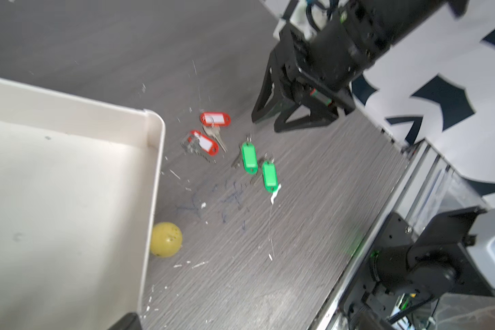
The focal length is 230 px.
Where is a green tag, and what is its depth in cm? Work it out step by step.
Position in the image: (270, 181)
Edge pixels: (267, 161), (272, 192)
Apparent size = sqrt((272 - 267)^2 + (192 - 161)^2) = 31 px
Actual size ≈ 4.8 cm
Distance from the camera = focal length * actual size / apparent size = 230 * 4.8 / 31 = 35.6 cm
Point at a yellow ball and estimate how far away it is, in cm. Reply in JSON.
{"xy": [166, 233], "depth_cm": 19.4}
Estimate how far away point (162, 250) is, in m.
0.194
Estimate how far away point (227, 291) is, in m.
0.293
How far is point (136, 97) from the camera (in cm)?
33.8
